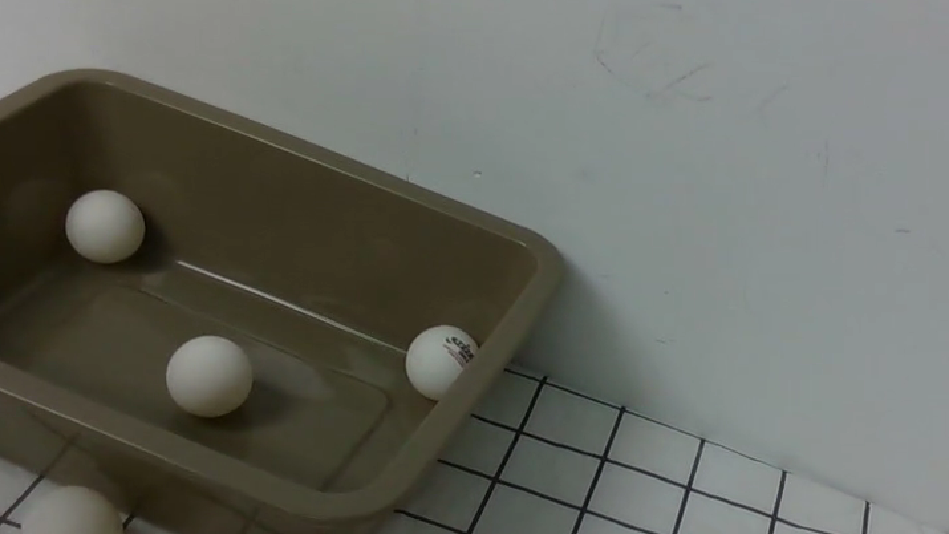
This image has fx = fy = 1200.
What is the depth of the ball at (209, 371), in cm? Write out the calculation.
True span ≈ 4.0 cm
Edge pixels: (209, 336), (209, 417)
Span in the image = 417 - 336 = 81 px
Distance from the camera = focal length · true span / span in the image = 1200 · 4.0 / 81 = 59.3 cm
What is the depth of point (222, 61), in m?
0.632
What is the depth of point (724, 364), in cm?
64.1
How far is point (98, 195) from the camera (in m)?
0.664
